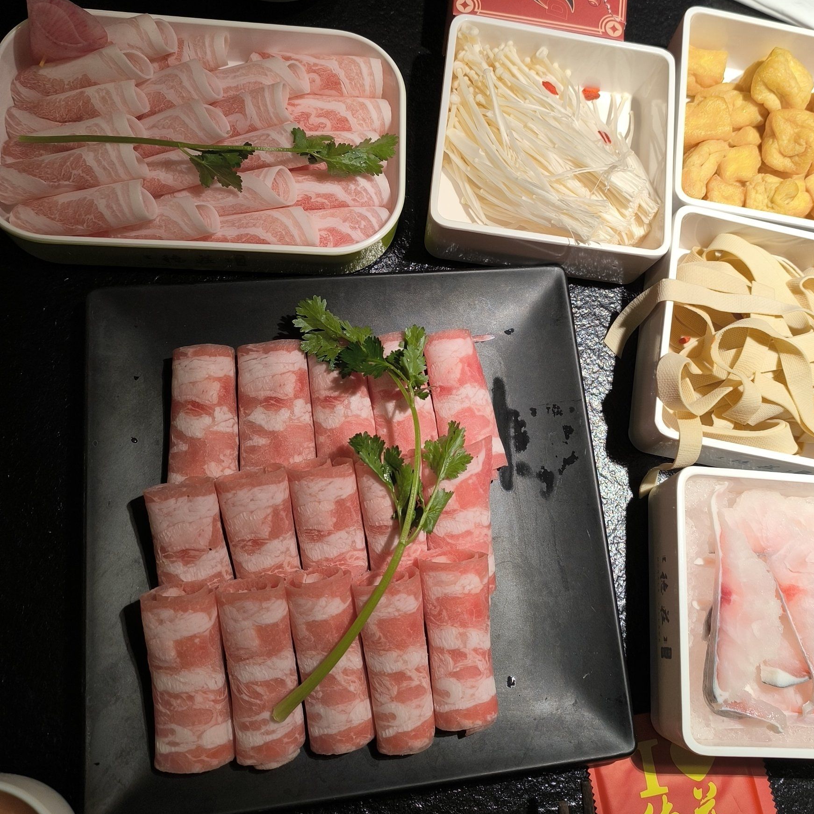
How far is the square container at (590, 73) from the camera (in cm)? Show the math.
Edge pixels: (570, 32), (570, 275)
True span ~ 15.2 cm
Span in the image = 275 - 32 = 243 px
Focal length ~ 850 px
Depth = focal length * true span / span in the image = 850 * 15.2 / 243 = 53.2 cm
